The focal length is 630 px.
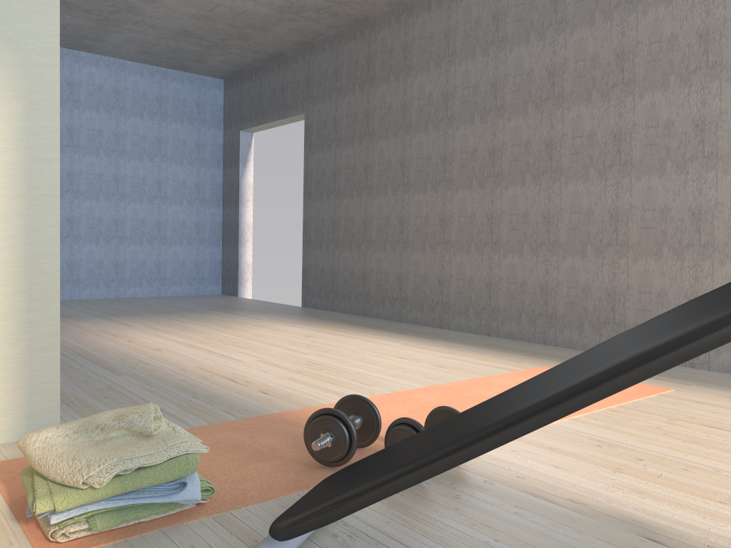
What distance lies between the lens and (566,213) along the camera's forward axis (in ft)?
14.0

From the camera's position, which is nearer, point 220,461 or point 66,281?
point 220,461

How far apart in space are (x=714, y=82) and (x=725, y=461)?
238 cm

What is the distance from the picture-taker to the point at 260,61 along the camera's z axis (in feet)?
23.9

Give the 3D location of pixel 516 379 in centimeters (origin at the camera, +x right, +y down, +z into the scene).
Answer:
(76, 54, 320)

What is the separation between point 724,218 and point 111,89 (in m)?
6.44

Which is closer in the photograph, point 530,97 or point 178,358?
point 178,358

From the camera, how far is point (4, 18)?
6.56 feet

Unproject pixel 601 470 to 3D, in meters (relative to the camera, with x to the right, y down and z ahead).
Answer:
(0.71, 0.59, 1.91)

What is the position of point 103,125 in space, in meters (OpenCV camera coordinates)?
(-2.99, -1.69, 7.22)

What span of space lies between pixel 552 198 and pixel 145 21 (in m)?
4.24

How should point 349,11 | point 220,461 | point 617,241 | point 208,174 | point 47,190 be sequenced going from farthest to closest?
point 208,174 → point 349,11 → point 617,241 → point 47,190 → point 220,461

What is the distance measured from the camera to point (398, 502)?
164 cm

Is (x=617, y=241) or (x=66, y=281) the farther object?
(x=66, y=281)

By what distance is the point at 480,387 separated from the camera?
3.02 meters

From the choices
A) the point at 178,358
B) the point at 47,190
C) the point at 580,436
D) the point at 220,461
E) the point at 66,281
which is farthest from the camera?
the point at 66,281

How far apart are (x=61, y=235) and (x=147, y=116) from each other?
1.72 meters

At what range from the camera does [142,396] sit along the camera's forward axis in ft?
8.91

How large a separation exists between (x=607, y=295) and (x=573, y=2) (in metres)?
1.95

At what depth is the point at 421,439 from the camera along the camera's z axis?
1295 millimetres

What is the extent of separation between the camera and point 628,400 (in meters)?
2.81

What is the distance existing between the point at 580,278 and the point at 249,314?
10.2 feet

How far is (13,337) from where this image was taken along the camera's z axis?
81.0 inches
